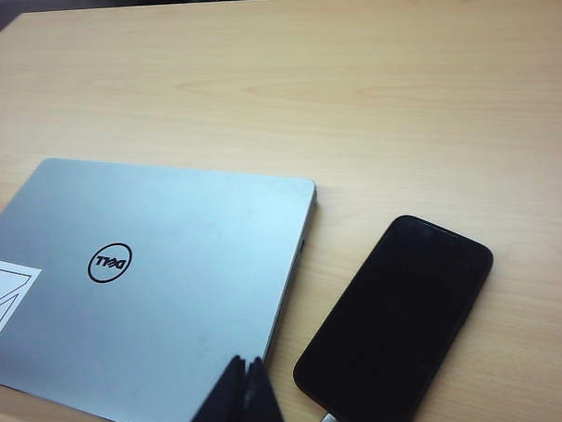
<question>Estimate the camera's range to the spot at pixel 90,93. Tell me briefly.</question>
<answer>Depth: 23.5 inches.</answer>
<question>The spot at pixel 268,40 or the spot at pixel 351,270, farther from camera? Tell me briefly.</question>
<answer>That would be the spot at pixel 268,40.</answer>
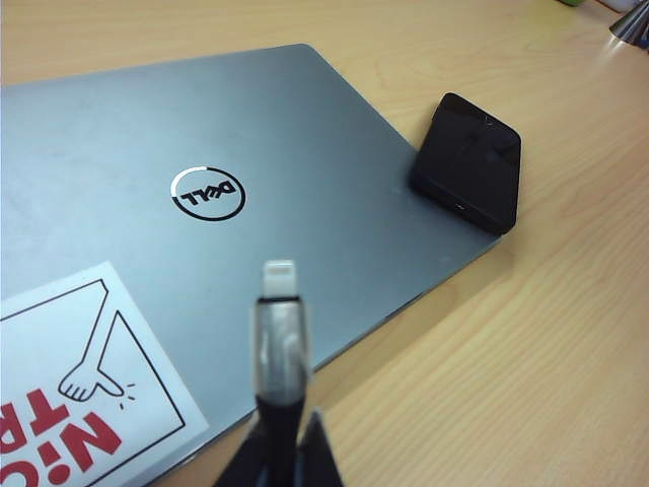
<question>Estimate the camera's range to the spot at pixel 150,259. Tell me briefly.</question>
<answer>Depth: 8.8 inches.</answer>
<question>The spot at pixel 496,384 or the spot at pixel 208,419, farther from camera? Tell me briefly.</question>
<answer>That would be the spot at pixel 496,384.</answer>
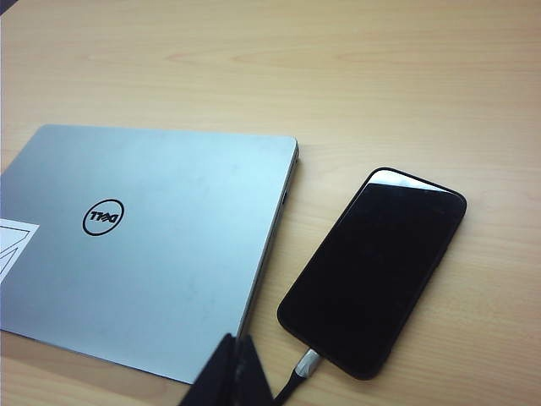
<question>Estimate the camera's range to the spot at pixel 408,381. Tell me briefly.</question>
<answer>Depth: 9.7 inches.</answer>
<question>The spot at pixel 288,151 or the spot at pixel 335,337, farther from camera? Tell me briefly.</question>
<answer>That would be the spot at pixel 288,151.</answer>
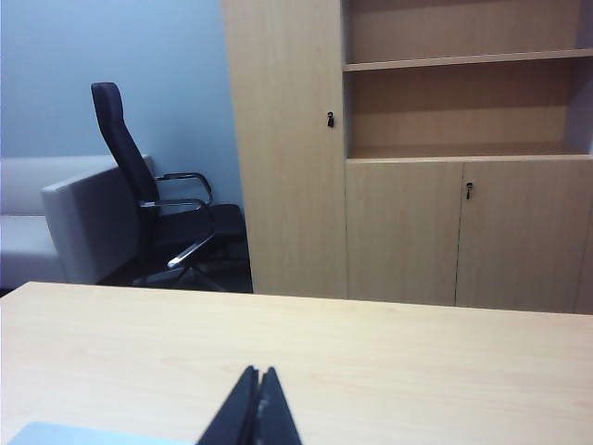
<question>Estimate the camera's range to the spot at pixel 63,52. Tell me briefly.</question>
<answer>Depth: 101.3 inches.</answer>
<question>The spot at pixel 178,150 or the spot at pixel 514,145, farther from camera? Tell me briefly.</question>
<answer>That would be the spot at pixel 178,150.</answer>
